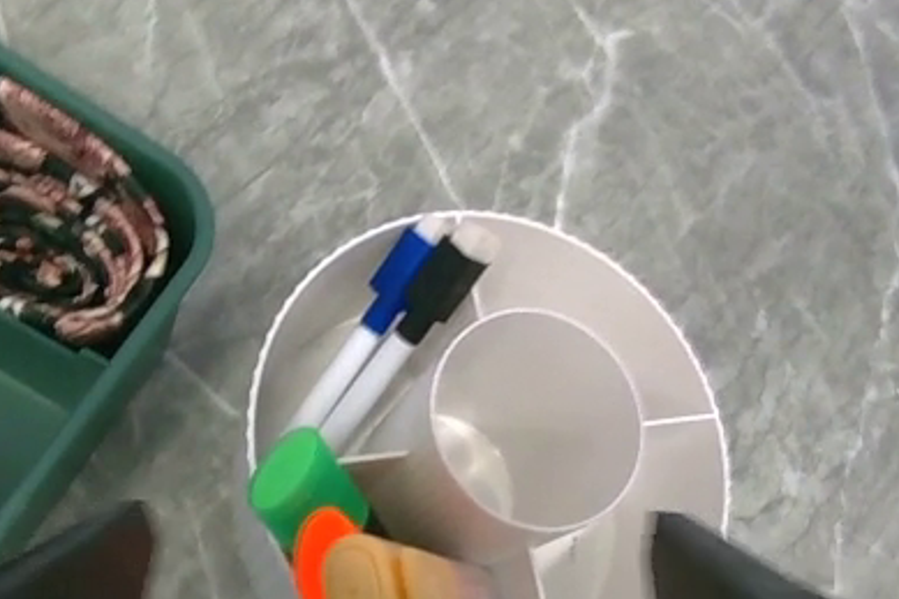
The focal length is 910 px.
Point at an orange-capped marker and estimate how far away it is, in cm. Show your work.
Position in the image: (327, 528)
Opposite edges: (301, 595), (339, 508)
Apparent size = sqrt((339 - 301)**2 + (595 - 508)**2) = 95 px
Actual size ~ 2.2 cm
Distance = focal length * actual size / apparent size = 910 * 2.2 / 95 = 21.1 cm
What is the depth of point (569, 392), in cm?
26.8
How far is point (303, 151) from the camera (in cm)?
38.1
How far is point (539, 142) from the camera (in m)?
0.420
